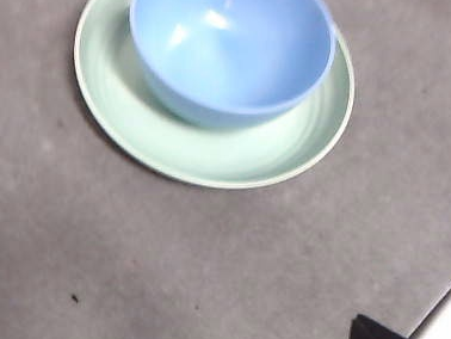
### If the bowl at x=230, y=32 stays put, must the gripper move to the right to align with it? Write 1 for yes and 0 for no.
1

### Is the straight-line separation between the plate at x=238, y=156 and the gripper's fingertips at most 0.1 m? Write 1 for yes and 0 for no.
0

### Is a 0.1 m forward movement of the gripper going to undershoot the bowl at x=230, y=32 with the fingertips? Write 1 for yes and 0 for no.
1

### Looking at the photo, should the gripper move up or down to increase its distance from the bowl at x=230, y=32?
down

